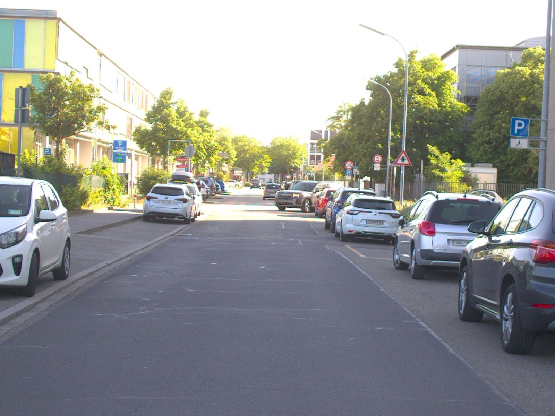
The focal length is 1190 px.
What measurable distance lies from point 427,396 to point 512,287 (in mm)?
3026

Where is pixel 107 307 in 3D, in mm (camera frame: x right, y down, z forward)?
(-2095, 1217, 14599)

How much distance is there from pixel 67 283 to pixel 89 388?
8323 mm

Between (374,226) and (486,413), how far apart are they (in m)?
26.1

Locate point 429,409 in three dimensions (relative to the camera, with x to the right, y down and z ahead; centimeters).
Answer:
(109, 144, 855)

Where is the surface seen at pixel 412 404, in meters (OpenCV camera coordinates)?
(0.99, 1.42, 8.67)

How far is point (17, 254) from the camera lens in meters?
14.5

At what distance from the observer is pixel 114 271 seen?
19.9m

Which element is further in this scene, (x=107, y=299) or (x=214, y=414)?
(x=107, y=299)

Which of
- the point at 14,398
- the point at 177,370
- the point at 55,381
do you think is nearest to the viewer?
the point at 14,398

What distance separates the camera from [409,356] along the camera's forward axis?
36.6ft

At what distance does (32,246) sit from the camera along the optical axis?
14.7 m

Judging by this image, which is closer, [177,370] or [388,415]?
[388,415]

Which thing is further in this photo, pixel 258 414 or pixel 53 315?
pixel 53 315

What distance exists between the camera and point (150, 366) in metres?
10.1

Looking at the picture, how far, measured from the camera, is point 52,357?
10.5 m

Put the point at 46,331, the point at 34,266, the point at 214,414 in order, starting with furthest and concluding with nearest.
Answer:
the point at 34,266
the point at 46,331
the point at 214,414

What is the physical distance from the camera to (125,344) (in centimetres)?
1152

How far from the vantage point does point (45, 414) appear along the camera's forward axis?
8.05 m

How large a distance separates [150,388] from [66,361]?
1.61m

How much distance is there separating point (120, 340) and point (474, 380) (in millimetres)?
3713

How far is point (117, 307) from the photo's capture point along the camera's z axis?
1459 cm

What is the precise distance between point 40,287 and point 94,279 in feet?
11.9
